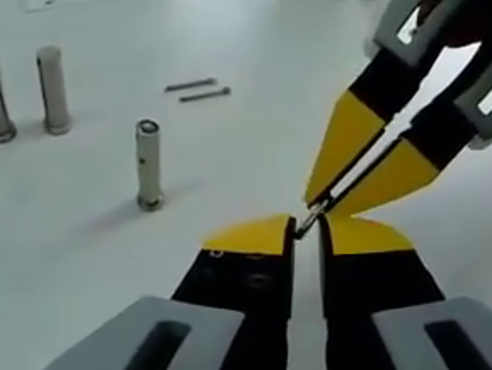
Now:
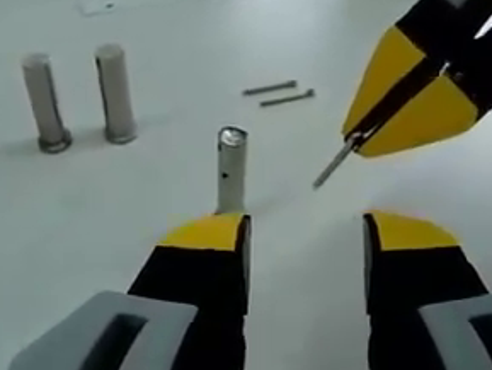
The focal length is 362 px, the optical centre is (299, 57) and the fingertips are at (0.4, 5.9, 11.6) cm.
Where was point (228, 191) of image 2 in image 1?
[147, 176]
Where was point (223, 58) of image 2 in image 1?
[153, 57]
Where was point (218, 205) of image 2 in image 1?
[139, 189]
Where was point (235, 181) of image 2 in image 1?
[151, 167]
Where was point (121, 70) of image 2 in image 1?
[58, 70]
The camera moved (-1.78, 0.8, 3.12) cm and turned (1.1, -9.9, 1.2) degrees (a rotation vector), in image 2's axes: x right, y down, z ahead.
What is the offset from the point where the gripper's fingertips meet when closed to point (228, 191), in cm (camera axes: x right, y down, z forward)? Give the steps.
In image 1: (147, 176)
Lens distortion: too large to triangulate
Depth ≈ 16.6 cm
Right of the camera ≈ -3.4 cm
Down from the camera ≈ 6.6 cm
From the fingertips = (right, down, depth) − fingertips = (-3.4, 6.6, 16.6) − (0.4, 5.9, 11.6) = (-3.8, 0.7, 5.0) cm
Is that point where the fingertips would close? no
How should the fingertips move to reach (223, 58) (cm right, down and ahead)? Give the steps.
In image 1: (153, 57)
Lens distortion: small
With the camera's turn undone = (153, 57) rotated by (-1.1, 9.9, -1.2) degrees = (222, 66)
Disparity in y = 66 − 58 = 8 px, too small to triangulate
Depth ≈ 35.4 cm
Right of the camera = (x − centre x) × depth / focal length = (223 − 299) × 35.4 / 362 = -7.4 cm
Down from the camera = (y − centre y) × depth / focal length = (58 − 57) × 35.4 / 362 = 0.1 cm
From the fingertips = (right, down, depth) − fingertips = (-7.4, 0.1, 35.4) − (0.4, 5.9, 11.6) = (-7.8, -5.8, 23.8) cm
Is that point where the fingertips would close? no
